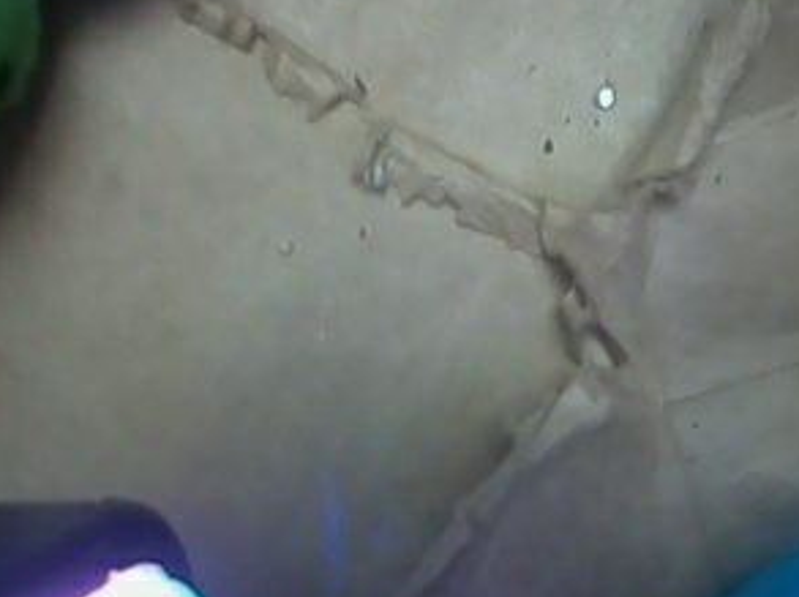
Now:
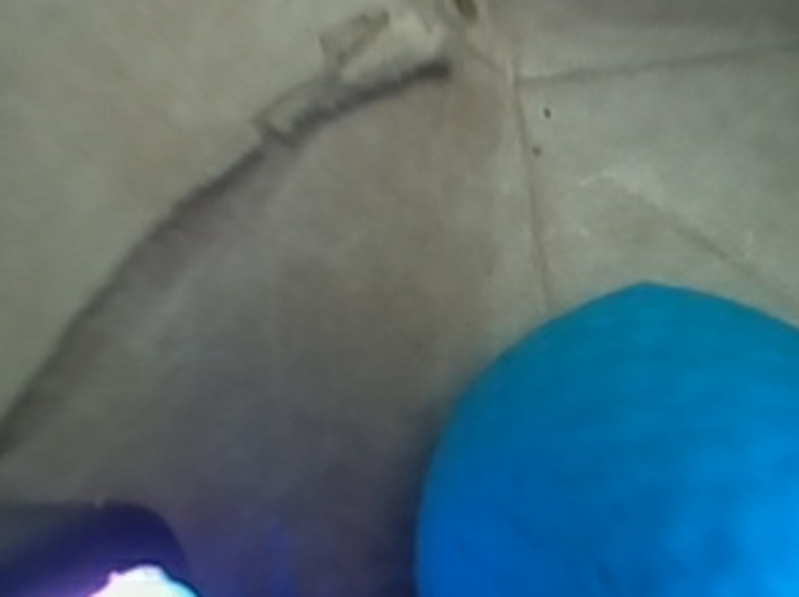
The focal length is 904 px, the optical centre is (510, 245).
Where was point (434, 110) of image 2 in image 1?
[596, 443]
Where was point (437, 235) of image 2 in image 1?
[613, 552]
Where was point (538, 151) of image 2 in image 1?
[691, 461]
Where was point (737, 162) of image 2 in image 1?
out of view
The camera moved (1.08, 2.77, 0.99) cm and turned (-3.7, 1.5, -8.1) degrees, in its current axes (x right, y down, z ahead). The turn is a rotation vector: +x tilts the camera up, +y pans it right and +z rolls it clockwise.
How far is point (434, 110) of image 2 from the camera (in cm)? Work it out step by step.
Match in image 1: (596, 443)
Lens distortion: small
Corrected for the turn = (596, 443) rotated by (3.7, -1.5, 8.1) degrees = (547, 391)
Shift in y = 391 - 110 = 281 px
Pixels from centre = 391 - 245 = 146 px
Depth = (focal length * move down - pixels from centre * move ahead) / shift = (904 * 2.77 - 146 * 0.99) / 281 = (2504.08 - 144.54) / 281 = 2359.54 / 281 = 8.4 cm
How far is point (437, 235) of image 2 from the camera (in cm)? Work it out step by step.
Match in image 1: (613, 552)
Lens distortion: small
Corrected for the turn = (613, 552) rotated by (3.7, -1.5, 8.1) degrees = (548, 497)
Shift in y = 497 - 235 = 262 px
Pixels from centre = 497 - 245 = 252 px
Depth = (focal length * move down - pixels from centre * move ahead) / shift = (904 * 2.77 - 252 * 0.99) / 262 = (2504.08 - 249.48) / 262 = 2254.6 / 262 = 8.6 cm
